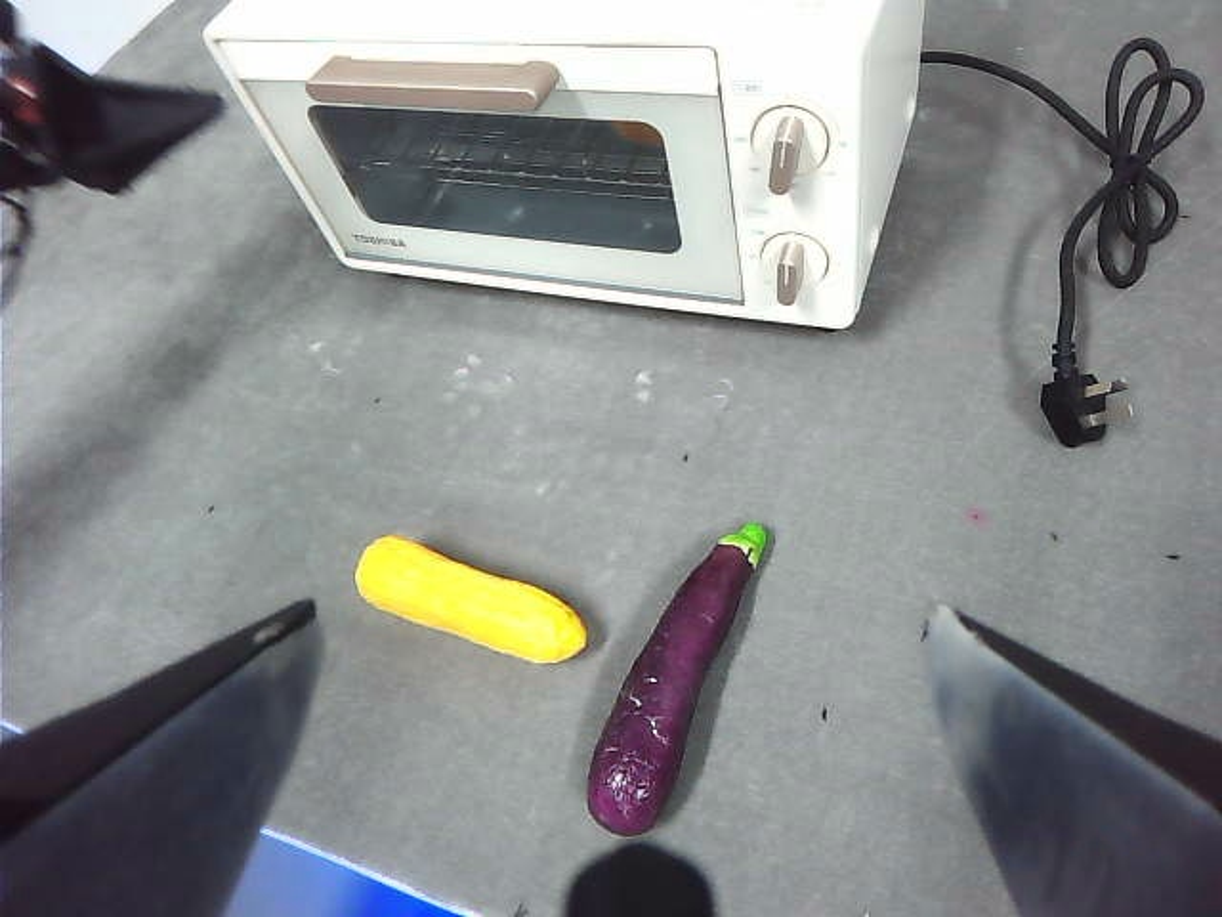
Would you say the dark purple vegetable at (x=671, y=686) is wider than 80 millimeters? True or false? false
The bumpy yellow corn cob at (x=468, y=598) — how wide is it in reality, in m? 0.03 meters
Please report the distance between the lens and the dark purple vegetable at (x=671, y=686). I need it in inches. 15 inches
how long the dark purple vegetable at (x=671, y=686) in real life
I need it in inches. 6 inches
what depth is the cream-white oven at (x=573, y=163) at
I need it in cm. 47 centimeters
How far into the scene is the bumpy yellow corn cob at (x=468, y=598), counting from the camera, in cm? 43 centimeters
